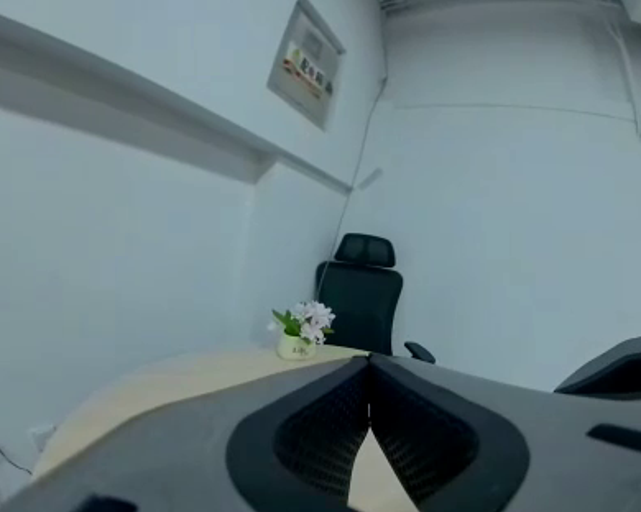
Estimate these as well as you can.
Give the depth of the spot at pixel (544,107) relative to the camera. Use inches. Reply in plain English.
The camera is separated from the spot at pixel (544,107) by 38.0 inches.

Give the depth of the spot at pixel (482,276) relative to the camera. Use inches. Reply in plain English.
The camera is separated from the spot at pixel (482,276) by 47.5 inches.

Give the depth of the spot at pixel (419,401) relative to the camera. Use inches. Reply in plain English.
The camera is separated from the spot at pixel (419,401) by 2.8 inches.

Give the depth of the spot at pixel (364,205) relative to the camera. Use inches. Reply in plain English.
The camera is separated from the spot at pixel (364,205) by 62.3 inches.

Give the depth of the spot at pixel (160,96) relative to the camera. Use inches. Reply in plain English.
The camera is separated from the spot at pixel (160,96) by 23.9 inches.

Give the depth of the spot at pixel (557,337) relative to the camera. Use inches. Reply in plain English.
The camera is separated from the spot at pixel (557,337) by 38.1 inches.

